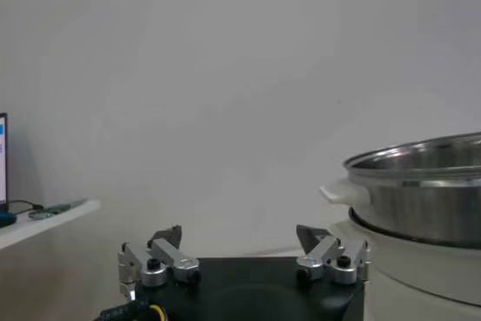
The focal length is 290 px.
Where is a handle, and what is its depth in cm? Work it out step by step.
Location: (341, 192)
Edges: (321, 191), (368, 191)
Span in the image = 368 − 321 = 47 px
Physical span ≈ 5.7 cm
Distance = focal length × physical span ÷ span in the image = 290 × 5.7 ÷ 47 = 35.2 cm
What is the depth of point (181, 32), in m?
0.68
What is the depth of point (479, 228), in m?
0.24
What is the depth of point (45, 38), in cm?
72.1
